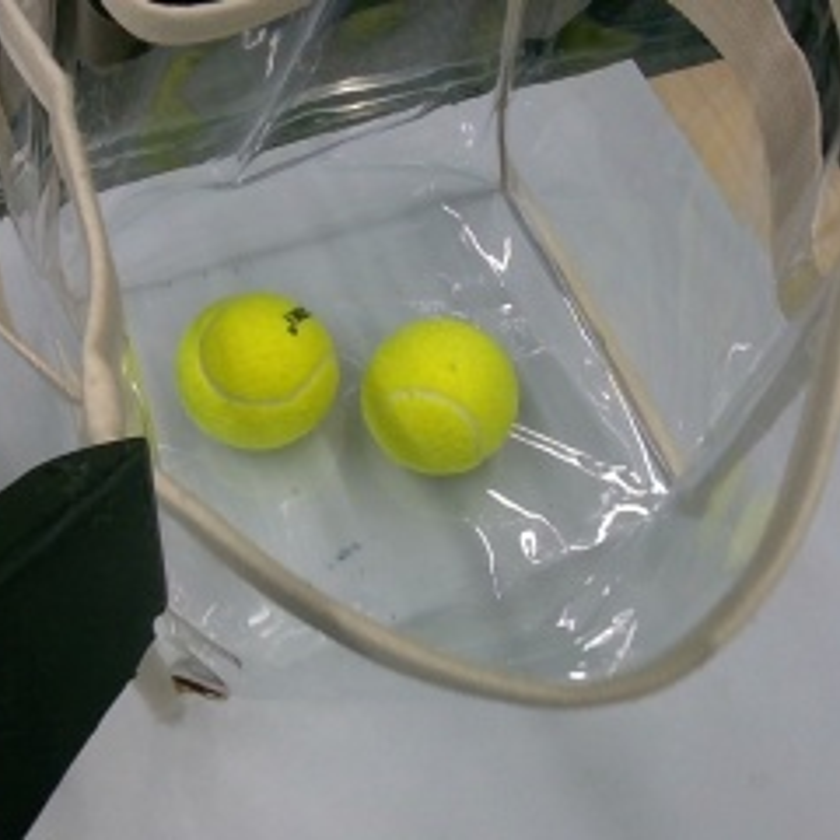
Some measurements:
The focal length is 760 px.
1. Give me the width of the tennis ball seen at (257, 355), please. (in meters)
0.065
